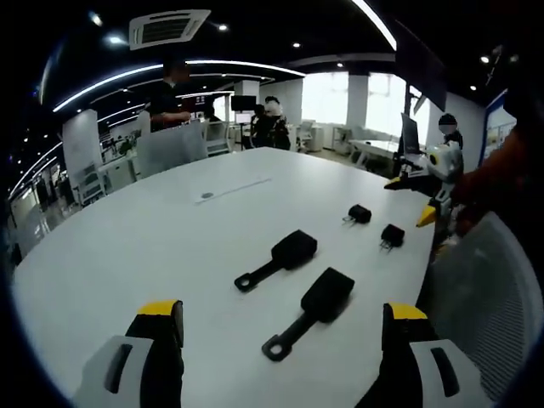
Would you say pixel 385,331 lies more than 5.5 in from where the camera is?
no
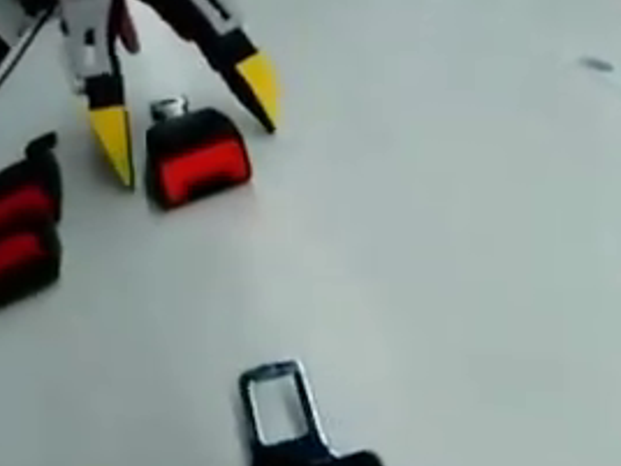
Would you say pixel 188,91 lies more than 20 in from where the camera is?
no
